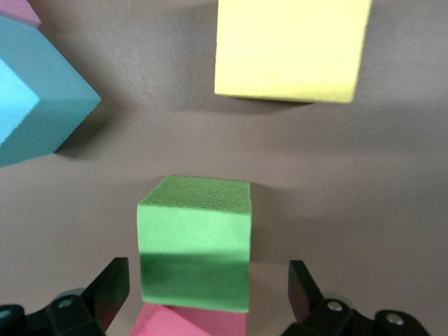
In 3D, how far are the fingertips from the green block at (x=194, y=238) (mm)?
=> 38 millimetres
Identify whether the crimson block at (x=189, y=323) is left or right of the gripper in the image.
=> Left
How far into the scene is the crimson block at (x=189, y=323), counting from the camera (mm)?
=> 156 millimetres
On the wrist camera, does the arm need to shift up or down to be pointed dead at the crimson block at (x=189, y=323)?
=> Down
